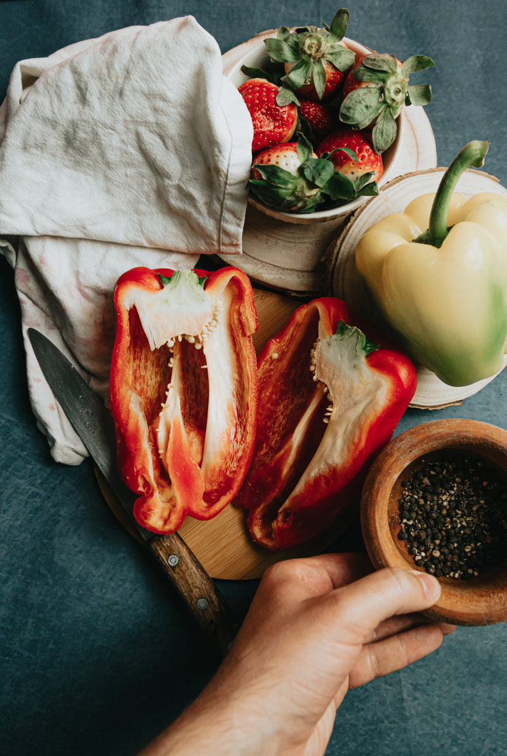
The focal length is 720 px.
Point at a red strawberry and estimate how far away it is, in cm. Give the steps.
Location: (382, 94)
Opposite edges: (357, 128), (412, 55)
Span in pixels = √((412 − 357)² + (128 − 55)²) = 91 px
Real span ≈ 4.0 cm
Depth = focal length × real span ÷ span in pixels = 720 × 4.0 ÷ 91 = 31.6 cm
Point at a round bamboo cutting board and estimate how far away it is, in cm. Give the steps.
Location: (230, 525)
Opposite edges: (223, 577), (276, 294)
Span in pixels = √((276 − 223)² + (577 − 294)²) = 288 px
Real span ≈ 14.3 cm
Depth = focal length × real span ÷ span in pixels = 720 × 14.3 ÷ 288 = 35.8 cm
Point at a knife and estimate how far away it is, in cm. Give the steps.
Location: (105, 461)
Opposite edges: (30, 328), (230, 646)
Span in pixels = √((230 − 30)² + (646 − 328)²) = 376 px
Real span ≈ 18.3 cm
Depth = focal length × real span ÷ span in pixels = 720 × 18.3 ÷ 376 = 35.0 cm
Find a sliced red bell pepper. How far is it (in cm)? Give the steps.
Location: (183, 390)
Opposite edges: (174, 531), (185, 272)
Span in pixels = √((185 − 174)² + (531 − 272)²) = 259 px
Real span ≈ 12.1 cm
Depth = focal length × real span ÷ span in pixels = 720 × 12.1 ÷ 259 = 33.6 cm
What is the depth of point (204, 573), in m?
0.347
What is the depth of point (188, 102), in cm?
33.3
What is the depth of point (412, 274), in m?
0.305
